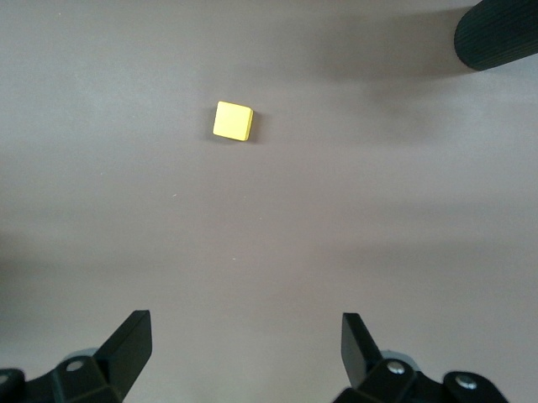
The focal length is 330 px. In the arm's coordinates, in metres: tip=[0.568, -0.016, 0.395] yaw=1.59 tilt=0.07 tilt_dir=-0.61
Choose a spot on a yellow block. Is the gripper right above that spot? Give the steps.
Yellow block: at (233, 121)
Where the gripper would land: (271, 198)
Error right in the image ≈ -0.054 m
Error up in the image ≈ 0.126 m
Image right, in the arm's axes = (cos(yaw), sin(yaw)) = (cos(1.59), sin(1.59)) = (-0.019, 1.000)
Image up, in the arm's axes = (-sin(yaw), cos(yaw)) = (-1.000, -0.019)
Move = error right × image right + error up × image up = -0.054 × (-0.019, 1.000) + 0.126 × (-1.000, -0.019) = (-0.125, -0.056) m
Goal = tip + move = (0.568, -0.016) + (-0.125, -0.056) = (0.443, -0.072) m
Distance to move = √((-0.125)² + (-0.056)²) = 0.137 m
Lined up (within 0.02 m)? 0.137 ≥ 0.02, so no
